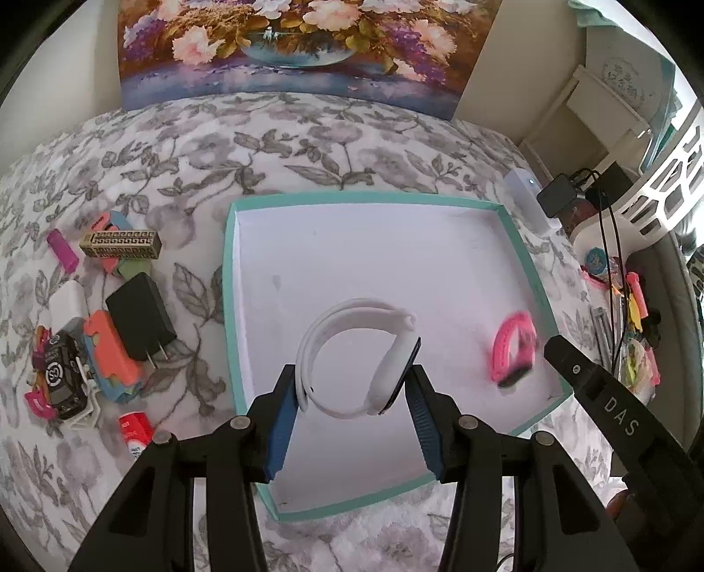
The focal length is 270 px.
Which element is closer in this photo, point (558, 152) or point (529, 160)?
point (558, 152)

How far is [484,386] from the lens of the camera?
210 millimetres

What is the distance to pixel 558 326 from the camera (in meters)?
0.27

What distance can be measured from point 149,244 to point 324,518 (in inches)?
9.35

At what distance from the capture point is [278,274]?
206mm

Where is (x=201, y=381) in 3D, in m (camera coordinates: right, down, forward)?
(-0.107, 0.056, 0.166)

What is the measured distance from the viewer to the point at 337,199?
0.22 meters

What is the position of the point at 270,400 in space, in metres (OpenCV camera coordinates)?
(-0.029, 0.035, 0.090)

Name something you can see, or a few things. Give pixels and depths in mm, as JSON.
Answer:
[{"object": "white wristband", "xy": [352, 356], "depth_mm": 196}, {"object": "teal-rimmed box", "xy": [229, 281], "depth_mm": 170}, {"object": "black plug adapter", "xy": [141, 321], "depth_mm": 145}, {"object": "gold patterned block", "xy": [121, 244], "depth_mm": 148}]

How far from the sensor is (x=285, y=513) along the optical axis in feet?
0.42

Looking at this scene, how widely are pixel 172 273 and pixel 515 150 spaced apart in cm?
62.2

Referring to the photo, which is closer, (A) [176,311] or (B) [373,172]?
(A) [176,311]

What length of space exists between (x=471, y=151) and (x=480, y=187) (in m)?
0.10

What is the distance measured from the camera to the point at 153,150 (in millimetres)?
228

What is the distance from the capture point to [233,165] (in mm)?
241

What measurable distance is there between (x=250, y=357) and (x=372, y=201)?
16.6 centimetres

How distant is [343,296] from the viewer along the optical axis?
0.21 metres

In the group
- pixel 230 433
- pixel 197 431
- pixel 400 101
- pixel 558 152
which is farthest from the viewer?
pixel 558 152
